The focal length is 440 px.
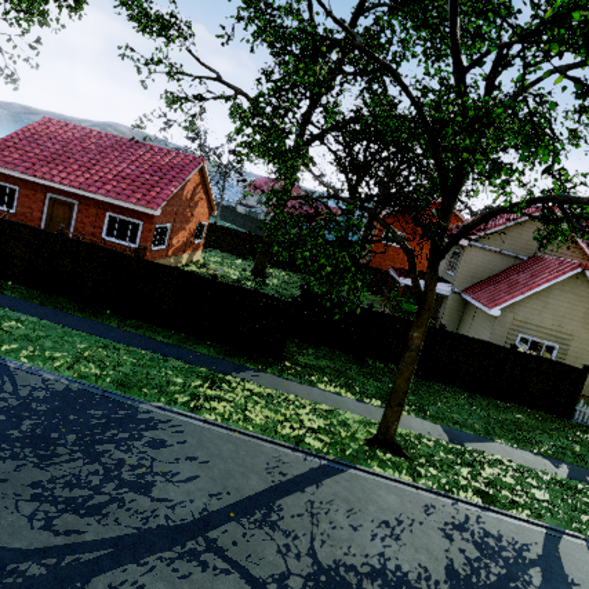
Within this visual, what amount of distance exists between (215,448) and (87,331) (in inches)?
277

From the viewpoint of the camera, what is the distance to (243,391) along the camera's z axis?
13637 millimetres

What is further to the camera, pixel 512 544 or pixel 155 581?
pixel 512 544

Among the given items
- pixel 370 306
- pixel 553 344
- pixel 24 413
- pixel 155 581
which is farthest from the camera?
pixel 553 344

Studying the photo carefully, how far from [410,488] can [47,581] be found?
8036mm

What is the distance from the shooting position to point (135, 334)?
15733 mm

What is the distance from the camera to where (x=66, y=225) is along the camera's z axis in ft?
76.0

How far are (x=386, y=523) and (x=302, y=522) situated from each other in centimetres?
196

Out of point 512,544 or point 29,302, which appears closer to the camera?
point 512,544

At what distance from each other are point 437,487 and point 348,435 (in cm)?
264

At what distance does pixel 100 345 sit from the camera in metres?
14.1

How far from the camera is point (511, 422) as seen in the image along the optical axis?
1676 centimetres

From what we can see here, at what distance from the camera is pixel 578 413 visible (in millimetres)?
18851

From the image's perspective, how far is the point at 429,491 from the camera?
11.4 m

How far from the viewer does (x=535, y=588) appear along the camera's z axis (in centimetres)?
901

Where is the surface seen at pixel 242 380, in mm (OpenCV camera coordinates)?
(-1695, 2731, 14401)

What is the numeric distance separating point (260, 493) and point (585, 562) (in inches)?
296

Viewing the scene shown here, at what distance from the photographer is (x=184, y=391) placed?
12825 mm

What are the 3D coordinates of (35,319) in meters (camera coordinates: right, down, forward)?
(-8.53, 0.79, 14.51)

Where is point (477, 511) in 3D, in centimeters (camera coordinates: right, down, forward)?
(449, 528, 1113)

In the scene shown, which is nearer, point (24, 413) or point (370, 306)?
point (24, 413)

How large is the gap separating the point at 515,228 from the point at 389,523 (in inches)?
859

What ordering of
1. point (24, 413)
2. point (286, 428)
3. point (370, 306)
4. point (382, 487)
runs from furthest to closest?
point (370, 306) → point (286, 428) → point (382, 487) → point (24, 413)
